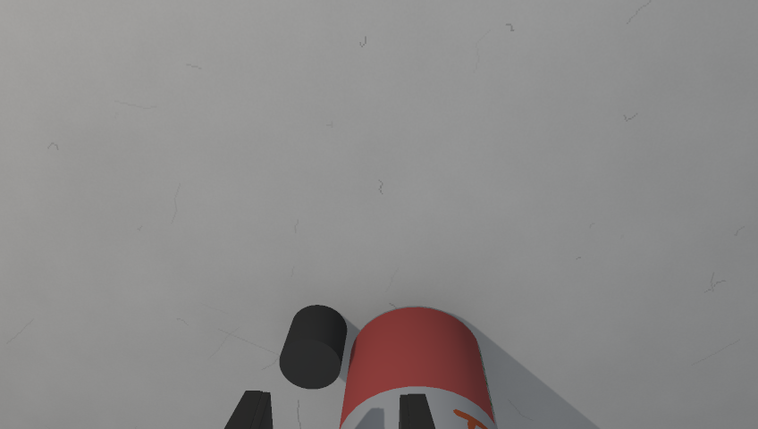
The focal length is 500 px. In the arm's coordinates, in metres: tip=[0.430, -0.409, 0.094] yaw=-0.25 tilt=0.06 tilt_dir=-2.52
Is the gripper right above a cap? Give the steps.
Cap: at (314, 348)
Going straight down, the gripper lands at: (360, 261)
Offset right in the picture ≈ -0.015 m
Offset up in the picture ≈ -0.023 m
Picture right, in the arm's axes = (cos(yaw), sin(yaw)) = (cos(-0.25), sin(-0.25)) = (0.969, -0.247)
Picture up, in the arm's axes = (-sin(yaw), cos(yaw)) = (0.247, 0.969)
Move = offset right × picture right + offset up × picture up = -0.015 × (0.969, -0.247) + (-0.023) × (0.247, 0.969) = (-0.020, -0.019) m
Goal = tip + move = (0.430, -0.409) + (-0.020, -0.019) = (0.410, -0.428) m
Length of the move = √((-0.020)² + (-0.019)²) = 0.028 m
Lined up (within 0.02 m)? 0.028 ≥ 0.02, so no
